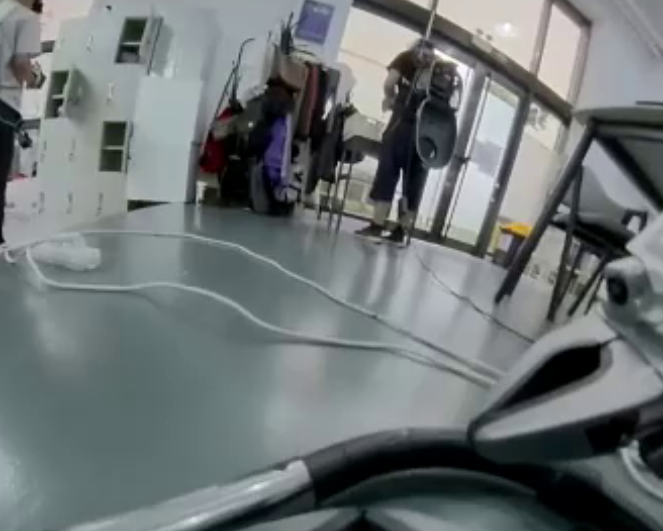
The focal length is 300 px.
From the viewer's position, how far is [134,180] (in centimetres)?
245.7

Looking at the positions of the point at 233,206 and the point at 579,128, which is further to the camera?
the point at 579,128

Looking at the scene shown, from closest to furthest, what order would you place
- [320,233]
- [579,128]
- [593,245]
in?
[593,245] → [320,233] → [579,128]

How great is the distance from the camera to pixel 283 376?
313 mm

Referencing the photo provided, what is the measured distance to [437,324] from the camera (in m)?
0.609

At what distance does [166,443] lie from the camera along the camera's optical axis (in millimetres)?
190

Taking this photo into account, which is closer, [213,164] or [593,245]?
[593,245]

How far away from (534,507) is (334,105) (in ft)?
10.787

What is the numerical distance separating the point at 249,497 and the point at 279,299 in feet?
1.426

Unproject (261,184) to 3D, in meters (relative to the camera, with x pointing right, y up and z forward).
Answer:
(-0.586, 0.698, 2.653)

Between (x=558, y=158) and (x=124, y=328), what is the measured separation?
5756mm

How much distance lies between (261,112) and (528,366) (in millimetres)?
2748

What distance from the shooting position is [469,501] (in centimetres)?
17.9

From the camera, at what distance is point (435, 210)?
13.503 feet

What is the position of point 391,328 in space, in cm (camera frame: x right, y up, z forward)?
(10.6, -10.9, 52.6)

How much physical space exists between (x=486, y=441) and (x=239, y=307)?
1.142 feet

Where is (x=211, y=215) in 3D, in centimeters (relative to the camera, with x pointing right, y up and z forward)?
(-73.7, 33.2, 189.3)

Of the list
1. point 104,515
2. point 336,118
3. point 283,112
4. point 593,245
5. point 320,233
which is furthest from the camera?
point 336,118

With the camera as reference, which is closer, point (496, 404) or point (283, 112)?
point (496, 404)

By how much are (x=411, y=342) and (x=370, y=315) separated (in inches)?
4.18

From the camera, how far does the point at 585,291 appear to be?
1323 mm

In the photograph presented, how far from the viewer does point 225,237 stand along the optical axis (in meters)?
1.135

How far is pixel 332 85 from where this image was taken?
2.856 meters
